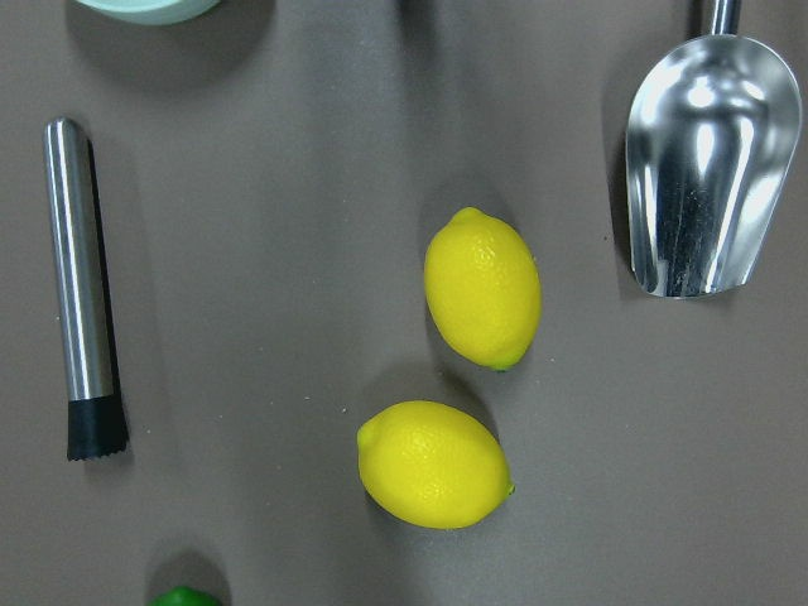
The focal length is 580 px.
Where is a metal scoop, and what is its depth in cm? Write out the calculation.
Position in the image: (716, 110)
Edges: (657, 294), (743, 37)
Span in pixels = sqrt((743 - 657)**2 + (294 - 37)**2) = 271 px
Physical span ~ 15.0 cm
Distance from the camera = focal length * physical span / span in pixels = 580 * 15.0 / 271 = 32.1 cm
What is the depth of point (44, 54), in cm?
37.4
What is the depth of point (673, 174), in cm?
34.6
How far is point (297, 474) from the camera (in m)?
0.367
